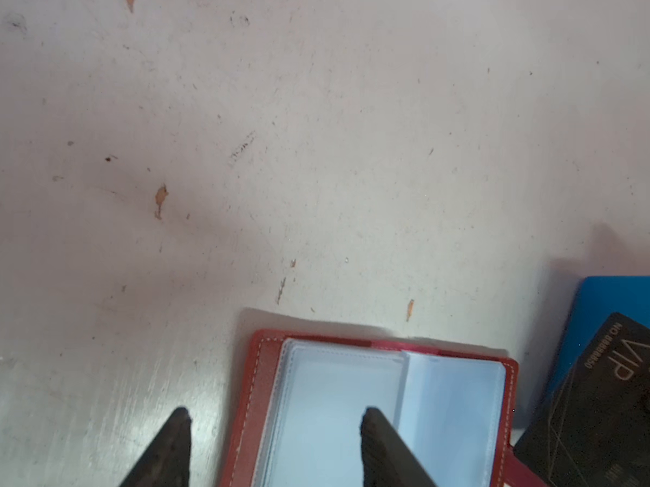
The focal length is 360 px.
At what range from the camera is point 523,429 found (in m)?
0.23

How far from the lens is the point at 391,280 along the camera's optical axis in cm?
17.2

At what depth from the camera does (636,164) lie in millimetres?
284

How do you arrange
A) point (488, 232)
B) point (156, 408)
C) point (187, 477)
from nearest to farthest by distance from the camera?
point (187, 477) → point (156, 408) → point (488, 232)

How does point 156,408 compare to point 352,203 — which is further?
point 352,203

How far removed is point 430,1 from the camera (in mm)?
176

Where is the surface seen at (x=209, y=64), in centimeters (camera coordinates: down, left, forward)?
(-6.1, 4.2, 12.4)

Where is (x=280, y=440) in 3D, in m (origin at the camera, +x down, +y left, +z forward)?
(0.074, 0.019, 0.148)

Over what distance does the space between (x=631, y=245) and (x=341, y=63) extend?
25.5cm

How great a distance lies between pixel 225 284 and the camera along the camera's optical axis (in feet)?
0.43

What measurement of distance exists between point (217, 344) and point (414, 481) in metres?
0.08

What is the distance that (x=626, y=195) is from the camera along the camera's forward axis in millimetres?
279

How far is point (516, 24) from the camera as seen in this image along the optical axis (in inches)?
8.25

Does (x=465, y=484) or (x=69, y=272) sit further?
(x=465, y=484)

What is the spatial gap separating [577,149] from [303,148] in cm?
19.2

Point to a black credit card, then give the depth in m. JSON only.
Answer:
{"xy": [597, 440], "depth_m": 0.194}

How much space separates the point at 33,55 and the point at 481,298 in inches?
8.49

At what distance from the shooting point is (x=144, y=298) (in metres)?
0.12
